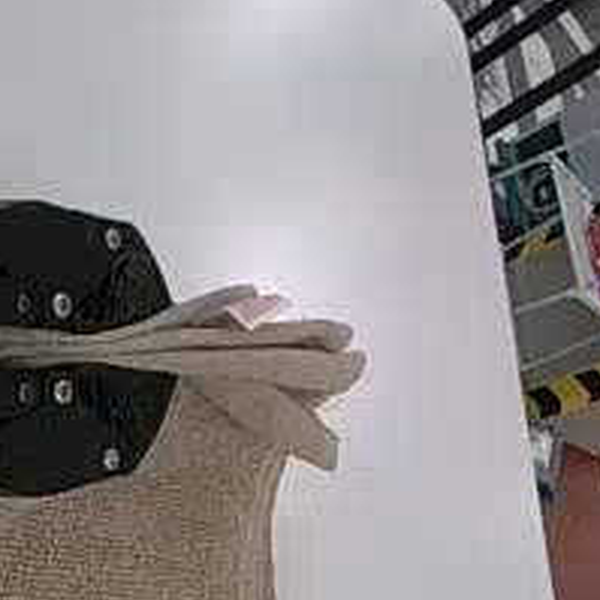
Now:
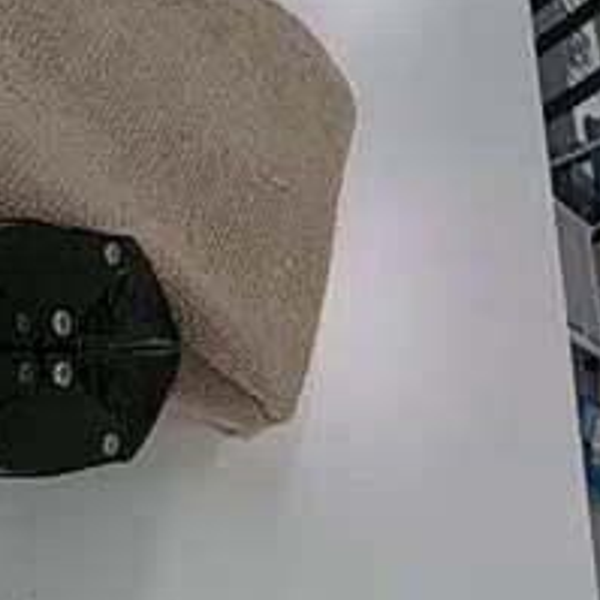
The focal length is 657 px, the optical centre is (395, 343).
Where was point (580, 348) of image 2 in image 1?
hidden
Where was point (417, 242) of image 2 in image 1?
[419, 351]
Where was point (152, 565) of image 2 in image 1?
out of view
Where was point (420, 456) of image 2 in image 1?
[436, 523]
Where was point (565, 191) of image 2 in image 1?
hidden
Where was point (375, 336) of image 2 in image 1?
[400, 434]
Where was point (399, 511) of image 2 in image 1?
[427, 567]
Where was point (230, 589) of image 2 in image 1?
out of view
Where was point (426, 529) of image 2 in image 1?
[445, 577]
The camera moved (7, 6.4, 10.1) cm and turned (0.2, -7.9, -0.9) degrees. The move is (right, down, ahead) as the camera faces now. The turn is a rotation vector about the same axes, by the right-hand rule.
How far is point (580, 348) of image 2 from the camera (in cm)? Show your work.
In image 1: hidden, so can't triangulate
Estimated depth ≈ 212.6 cm
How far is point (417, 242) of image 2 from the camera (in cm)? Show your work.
In image 1: (419, 351)
Lens distortion: small
Corrected for the turn = (419, 351) rotated by (-0.2, 7.9, 0.9) degrees = (511, 355)
Disparity in y = 355 − 242 = 113 px
Pixels from centre = 355 − 343 = 12 px
Depth = (focal length × move down − pixels from centre × move ahead) / disparity = (657 × 6.4 − 12 × 10.1) / 113 = (4204.8 − 121.2) / 113 = 4083.6 / 113 = 36.1 cm
